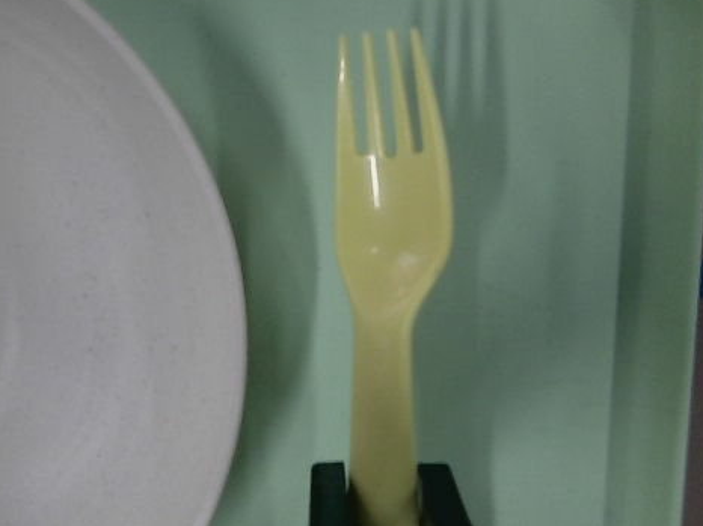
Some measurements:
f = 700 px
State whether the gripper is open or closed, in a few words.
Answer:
Closed around the fork handle
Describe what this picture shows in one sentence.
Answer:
A pale yellow fork lies between the dark fingers of a gripper, over a light green tray with part of a whitish plate on the left.
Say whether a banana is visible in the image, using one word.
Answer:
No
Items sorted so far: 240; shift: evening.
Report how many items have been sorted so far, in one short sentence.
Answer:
240 items have been sorted so far.
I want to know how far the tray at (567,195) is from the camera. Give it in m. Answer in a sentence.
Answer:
The camera is 0.180 metres from the tray at (567,195).
